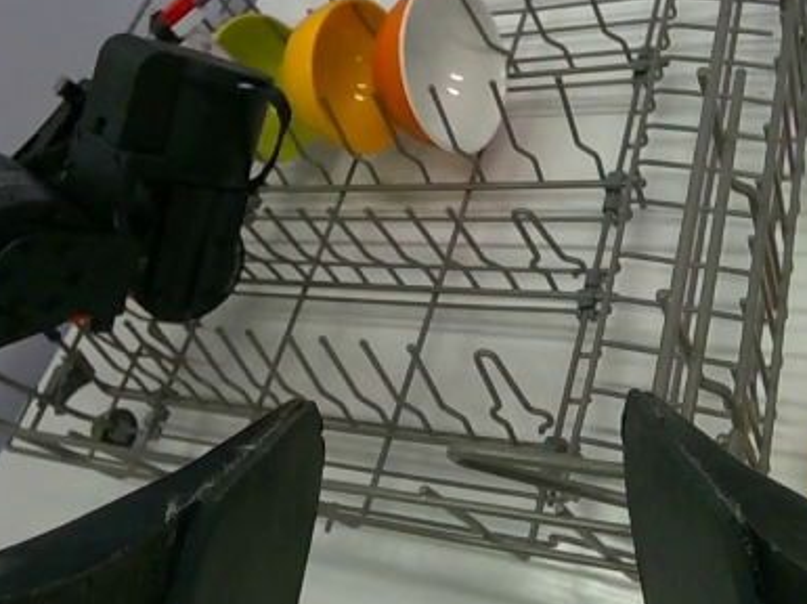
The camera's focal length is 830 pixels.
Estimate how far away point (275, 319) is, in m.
0.59
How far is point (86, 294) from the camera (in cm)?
33.0
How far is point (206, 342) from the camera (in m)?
0.60
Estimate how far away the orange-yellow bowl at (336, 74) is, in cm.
54.4
